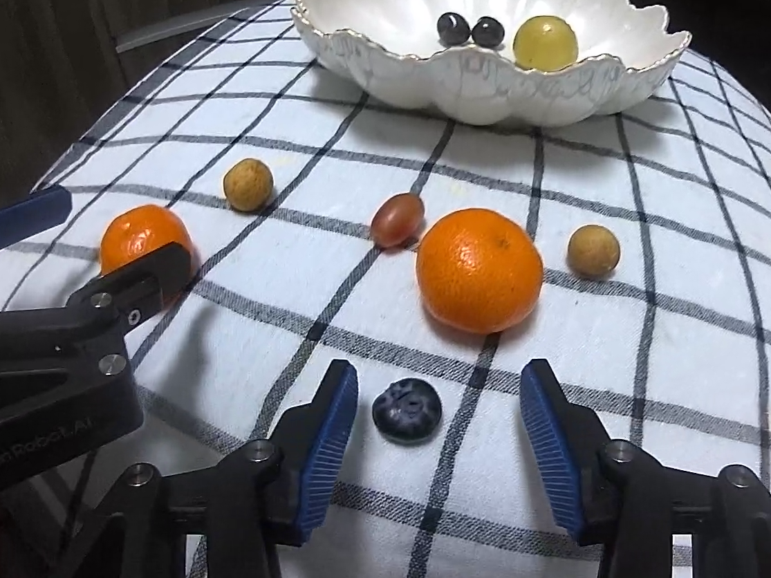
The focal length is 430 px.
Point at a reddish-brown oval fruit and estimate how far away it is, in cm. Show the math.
Pixel: (398, 218)
Edge pixels: (374, 243), (420, 197)
Size in pixels = √((420 − 374)² + (243 − 197)²) = 65 px
Physical size ≈ 2.8 cm
Depth = focal length × physical size ÷ size in pixels = 430 × 2.8 ÷ 65 = 18.5 cm
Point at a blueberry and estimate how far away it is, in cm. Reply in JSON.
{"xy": [407, 411], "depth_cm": 12.6}
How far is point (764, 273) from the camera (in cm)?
18.1
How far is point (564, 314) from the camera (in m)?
0.167
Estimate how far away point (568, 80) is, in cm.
18.6
